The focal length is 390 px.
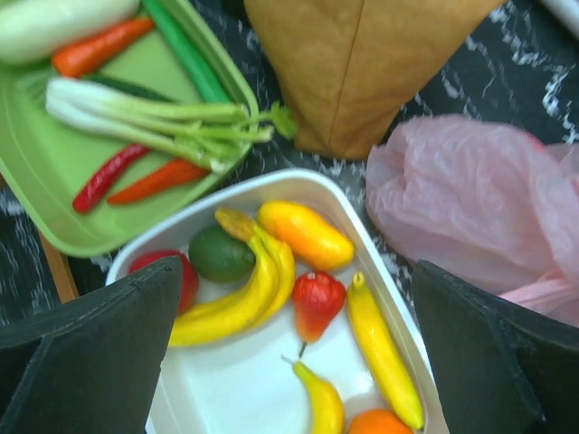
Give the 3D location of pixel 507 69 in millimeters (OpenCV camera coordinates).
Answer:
(284, -192, 497)

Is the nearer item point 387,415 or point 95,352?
point 95,352

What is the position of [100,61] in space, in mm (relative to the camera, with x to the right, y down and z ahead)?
(-252, -208, 530)

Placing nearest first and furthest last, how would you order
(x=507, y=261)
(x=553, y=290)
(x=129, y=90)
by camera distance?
(x=553, y=290)
(x=507, y=261)
(x=129, y=90)

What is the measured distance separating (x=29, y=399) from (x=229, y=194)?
352mm

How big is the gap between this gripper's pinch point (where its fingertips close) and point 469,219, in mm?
224

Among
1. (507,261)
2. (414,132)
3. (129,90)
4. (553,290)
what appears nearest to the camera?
(553,290)

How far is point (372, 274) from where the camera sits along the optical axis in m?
0.406

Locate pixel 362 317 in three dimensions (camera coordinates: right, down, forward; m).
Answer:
(0.078, 0.108, 0.416)

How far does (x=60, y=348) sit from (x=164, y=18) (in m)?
0.543

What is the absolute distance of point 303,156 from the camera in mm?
500

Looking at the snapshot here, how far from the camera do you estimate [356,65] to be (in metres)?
0.349

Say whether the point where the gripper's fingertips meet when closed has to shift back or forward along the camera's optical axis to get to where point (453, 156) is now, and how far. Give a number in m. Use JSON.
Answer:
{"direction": "forward", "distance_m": 0.172}

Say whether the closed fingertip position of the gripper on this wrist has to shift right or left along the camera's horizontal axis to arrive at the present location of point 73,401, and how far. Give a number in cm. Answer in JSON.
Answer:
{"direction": "left", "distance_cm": 4.7}

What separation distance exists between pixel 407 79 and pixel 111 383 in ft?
1.099

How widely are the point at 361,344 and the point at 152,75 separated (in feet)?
1.434

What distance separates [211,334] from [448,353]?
326mm

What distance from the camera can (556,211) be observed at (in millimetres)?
258

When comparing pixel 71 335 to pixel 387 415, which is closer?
pixel 71 335

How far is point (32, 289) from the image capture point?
1.630ft

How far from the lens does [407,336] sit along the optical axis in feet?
1.253

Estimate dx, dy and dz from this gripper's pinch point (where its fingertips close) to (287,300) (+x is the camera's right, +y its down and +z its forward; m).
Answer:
(-0.004, 0.079, 0.311)

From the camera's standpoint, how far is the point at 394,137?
414 millimetres

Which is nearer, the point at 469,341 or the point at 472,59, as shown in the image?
the point at 469,341

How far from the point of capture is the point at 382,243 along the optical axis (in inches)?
18.51

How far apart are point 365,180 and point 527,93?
24.7 centimetres

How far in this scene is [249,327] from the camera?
420 mm
